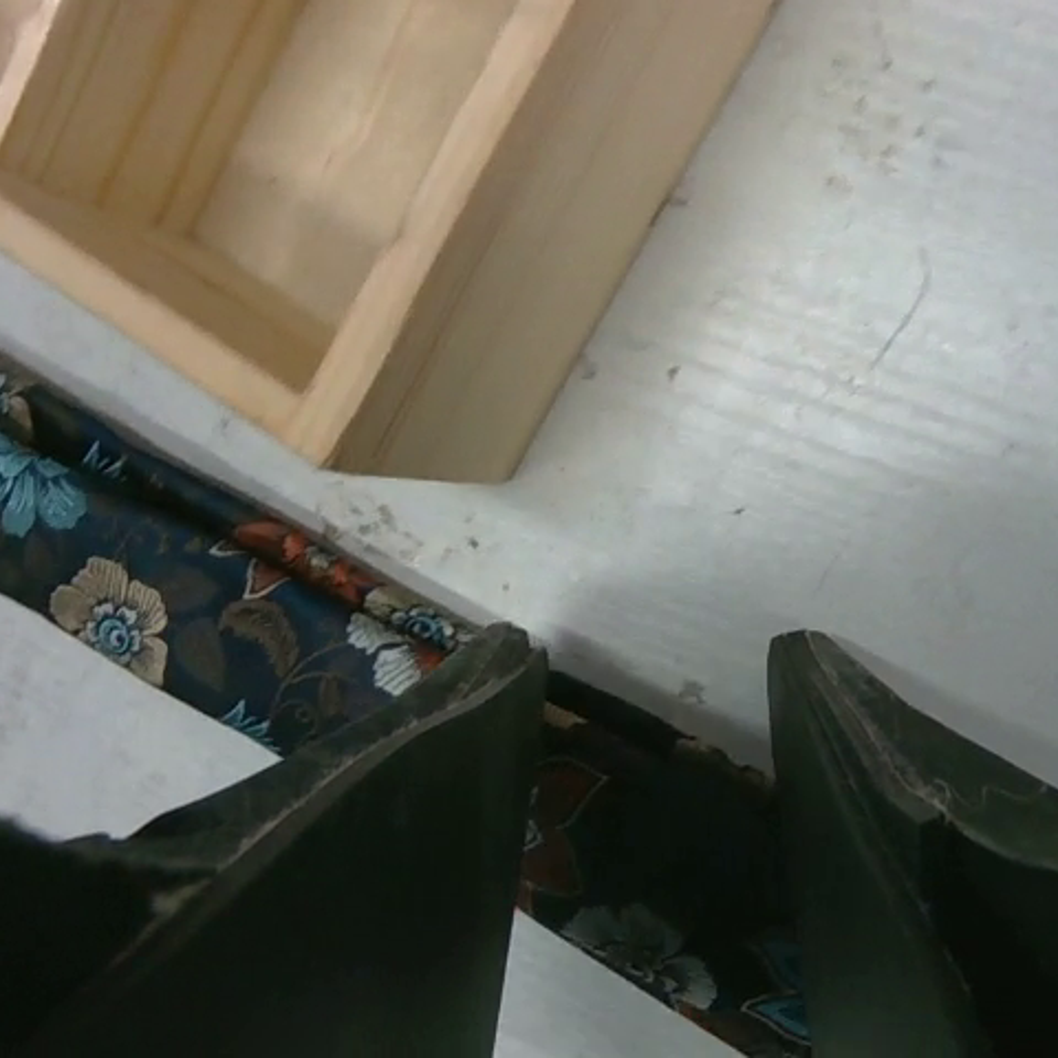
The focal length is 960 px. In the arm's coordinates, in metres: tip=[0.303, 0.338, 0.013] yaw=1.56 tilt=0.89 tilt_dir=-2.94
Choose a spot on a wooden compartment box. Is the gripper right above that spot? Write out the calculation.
Wooden compartment box: pixel (338, 188)
Spot straight below the gripper: (665, 638)
Offset right in the image ≈ -0.059 m
Offset up in the image ≈ 0.077 m
Image right, in the arm's axes = (cos(yaw), sin(yaw)) = (cos(1.56), sin(1.56)) = (0.011, 1.000)
Image up, in the arm's axes = (-sin(yaw), cos(yaw)) = (-1.000, 0.011)
Move = offset right × image right + offset up × image up = -0.059 × (0.011, 1.000) + 0.077 × (-1.000, 0.011) = (-0.078, -0.058) m
New position = tip + move = (0.303, 0.338) + (-0.078, -0.058) = (0.225, 0.280) m
Length of the move = √((-0.078)² + (-0.058)²) = 0.097 m
Lined up (within 0.02 m)? 0.097 ≥ 0.02, so no
